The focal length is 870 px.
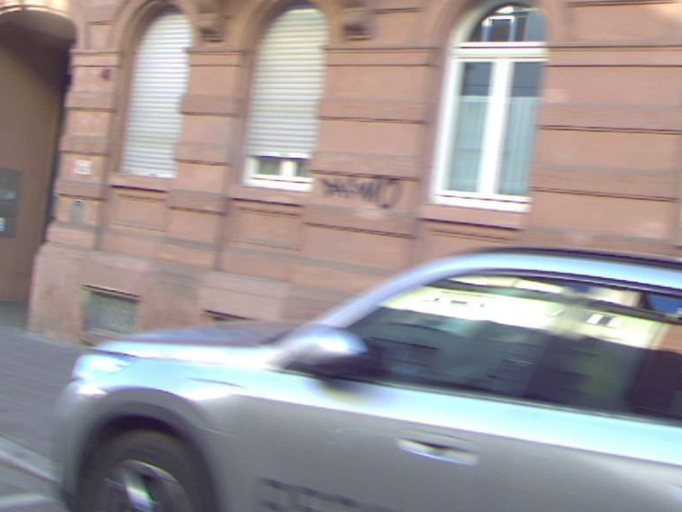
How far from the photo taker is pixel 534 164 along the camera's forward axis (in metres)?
6.81

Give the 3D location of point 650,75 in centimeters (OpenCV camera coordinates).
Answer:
(232, -130, 628)

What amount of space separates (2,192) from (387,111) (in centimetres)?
702

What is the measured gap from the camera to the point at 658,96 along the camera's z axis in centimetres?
622

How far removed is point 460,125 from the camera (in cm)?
769

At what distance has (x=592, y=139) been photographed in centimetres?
651

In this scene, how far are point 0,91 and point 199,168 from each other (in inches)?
188

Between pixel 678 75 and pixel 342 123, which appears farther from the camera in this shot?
pixel 342 123

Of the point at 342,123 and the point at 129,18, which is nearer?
the point at 342,123

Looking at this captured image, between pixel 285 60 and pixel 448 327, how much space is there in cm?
479

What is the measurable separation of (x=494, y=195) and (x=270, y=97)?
2.71 m

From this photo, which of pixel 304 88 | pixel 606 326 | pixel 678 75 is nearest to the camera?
pixel 606 326

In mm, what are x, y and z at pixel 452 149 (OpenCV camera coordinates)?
(1008, -913, 7654)

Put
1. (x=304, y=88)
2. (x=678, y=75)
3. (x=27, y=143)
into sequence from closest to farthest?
(x=678, y=75)
(x=304, y=88)
(x=27, y=143)

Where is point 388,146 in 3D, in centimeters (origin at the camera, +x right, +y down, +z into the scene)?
(44, -93, 763)

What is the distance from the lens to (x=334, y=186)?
7912mm

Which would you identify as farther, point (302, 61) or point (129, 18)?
point (129, 18)

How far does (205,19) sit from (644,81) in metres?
4.59

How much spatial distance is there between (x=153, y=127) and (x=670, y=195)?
19.3 feet

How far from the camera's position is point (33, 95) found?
12779 mm

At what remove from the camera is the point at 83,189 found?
10020 millimetres

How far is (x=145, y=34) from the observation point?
997 cm

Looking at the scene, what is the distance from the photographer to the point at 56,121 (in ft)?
43.0
